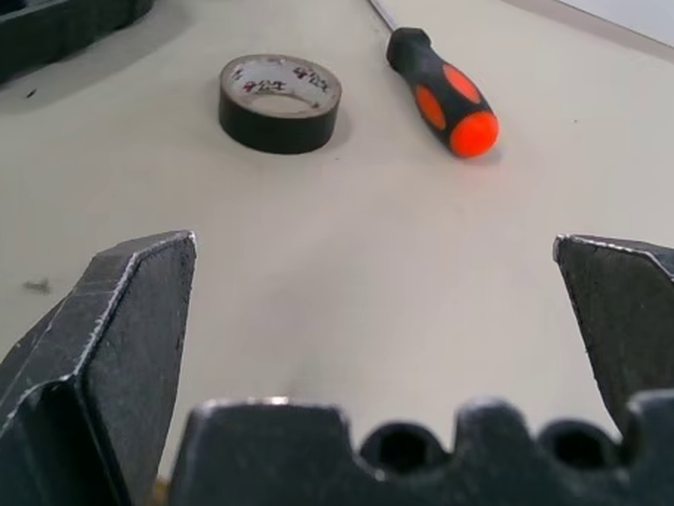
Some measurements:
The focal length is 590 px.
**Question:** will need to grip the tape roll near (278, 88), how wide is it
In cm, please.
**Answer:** 5.0 cm

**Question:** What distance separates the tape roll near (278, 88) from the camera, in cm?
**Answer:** 28.0 cm

